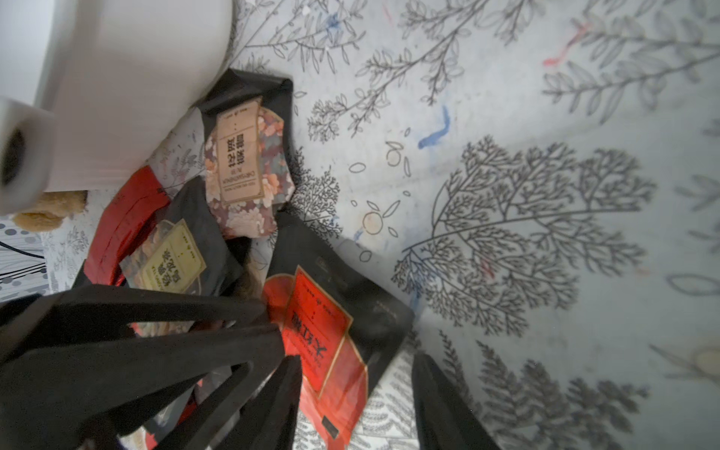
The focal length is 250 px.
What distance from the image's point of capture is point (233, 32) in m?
0.139

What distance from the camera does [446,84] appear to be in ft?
0.279

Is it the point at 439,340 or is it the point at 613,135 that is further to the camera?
the point at 439,340

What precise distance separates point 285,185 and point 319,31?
6.5 centimetres

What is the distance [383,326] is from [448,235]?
4.3 centimetres

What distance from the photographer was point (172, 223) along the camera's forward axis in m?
0.166

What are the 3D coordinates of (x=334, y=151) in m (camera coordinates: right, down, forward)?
(-0.010, -0.030, 0.111)

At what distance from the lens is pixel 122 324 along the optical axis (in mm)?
110

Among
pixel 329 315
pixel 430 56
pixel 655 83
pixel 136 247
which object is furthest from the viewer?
pixel 136 247

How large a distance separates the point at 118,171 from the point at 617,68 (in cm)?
28.8

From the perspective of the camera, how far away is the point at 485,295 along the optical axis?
0.278ft

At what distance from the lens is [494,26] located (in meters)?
0.077

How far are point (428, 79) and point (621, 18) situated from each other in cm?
4.8

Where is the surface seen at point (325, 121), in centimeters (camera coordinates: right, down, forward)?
(-1.4, -4.3, 11.3)

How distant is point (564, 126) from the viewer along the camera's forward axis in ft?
0.230

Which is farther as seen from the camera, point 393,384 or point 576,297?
point 393,384

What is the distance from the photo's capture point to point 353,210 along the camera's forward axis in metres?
0.109
